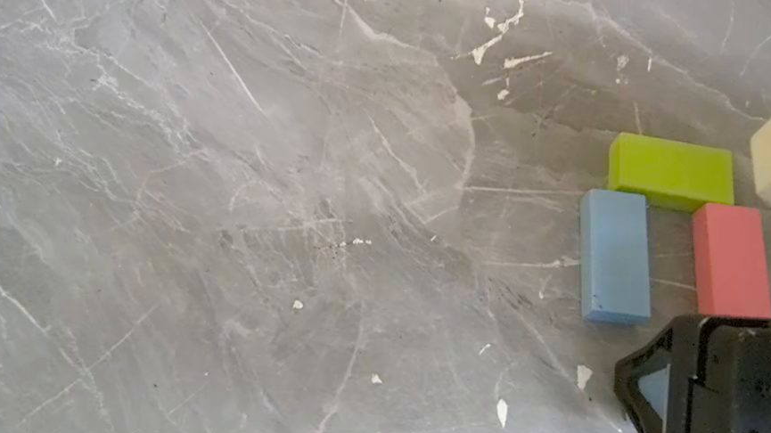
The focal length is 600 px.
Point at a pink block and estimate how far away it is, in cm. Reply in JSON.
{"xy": [734, 290], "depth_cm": 28.7}
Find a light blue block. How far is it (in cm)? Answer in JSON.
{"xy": [615, 212], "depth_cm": 29.6}
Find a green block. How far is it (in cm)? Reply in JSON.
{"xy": [680, 175], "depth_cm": 30.6}
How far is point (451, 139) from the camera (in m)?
0.32
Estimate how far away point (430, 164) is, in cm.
31.6
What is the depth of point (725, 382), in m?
0.18
